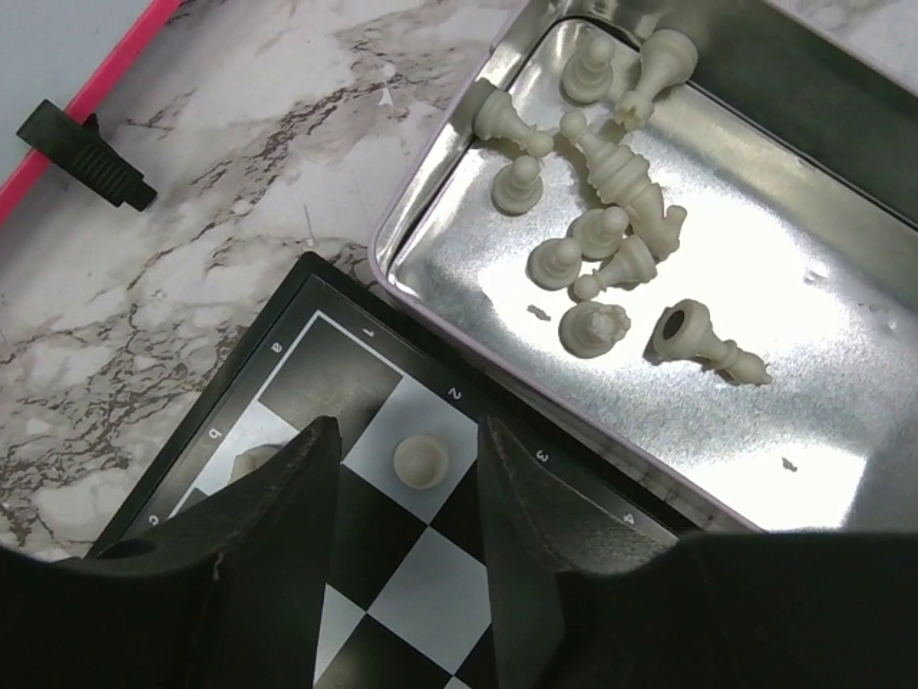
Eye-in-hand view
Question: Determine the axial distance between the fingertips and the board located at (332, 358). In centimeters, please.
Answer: 3.7 centimeters

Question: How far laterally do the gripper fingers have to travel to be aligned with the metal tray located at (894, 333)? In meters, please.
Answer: right 0.154 meters

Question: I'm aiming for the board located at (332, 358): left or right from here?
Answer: left

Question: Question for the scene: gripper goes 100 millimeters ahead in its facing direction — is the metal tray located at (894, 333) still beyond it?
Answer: no

